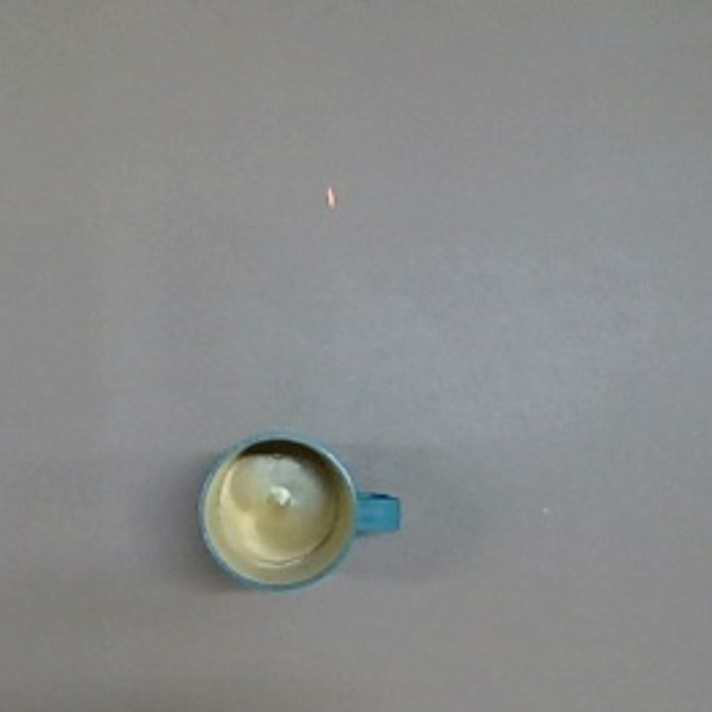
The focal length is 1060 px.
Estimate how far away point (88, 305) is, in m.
0.634
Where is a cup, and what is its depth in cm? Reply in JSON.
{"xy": [283, 512], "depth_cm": 63.6}
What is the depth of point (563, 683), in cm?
65.3
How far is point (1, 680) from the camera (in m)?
0.641
